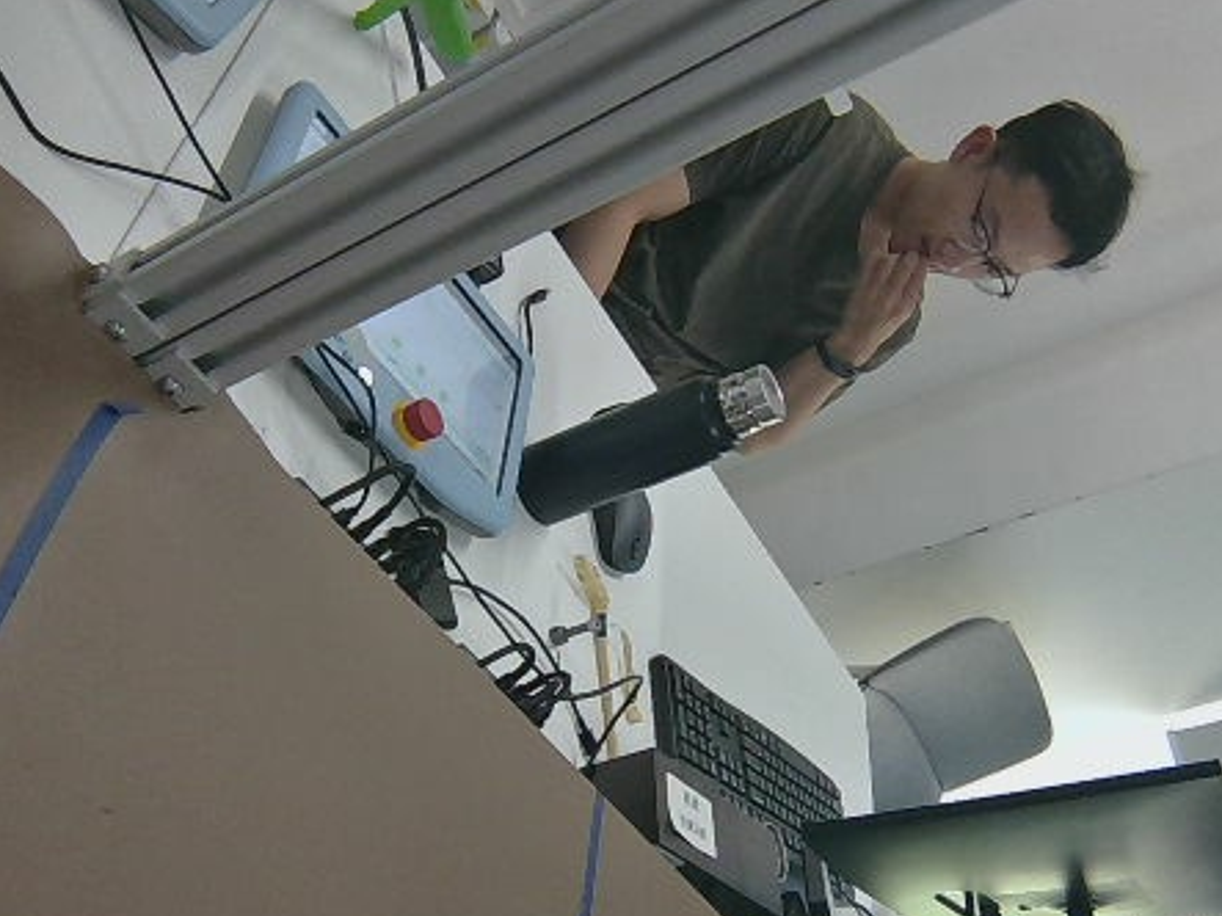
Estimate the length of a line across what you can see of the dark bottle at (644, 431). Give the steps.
True size ≈ 6.7 cm
Opposite edges: (634, 403), (663, 480)
Apparent size = √((663 - 634)² + (480 - 403)²) = 82 px
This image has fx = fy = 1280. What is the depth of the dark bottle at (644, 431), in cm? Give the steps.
Depth = focal length · true size / apparent size = 1280 · 6.7 / 82 = 104.6 cm
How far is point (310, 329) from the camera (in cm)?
53.9
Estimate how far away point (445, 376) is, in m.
0.962
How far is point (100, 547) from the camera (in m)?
0.514
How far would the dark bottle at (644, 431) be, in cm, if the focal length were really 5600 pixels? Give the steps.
Depth = focal length · true size / apparent size = 5600 · 6.7 / 82 = 457.6 cm
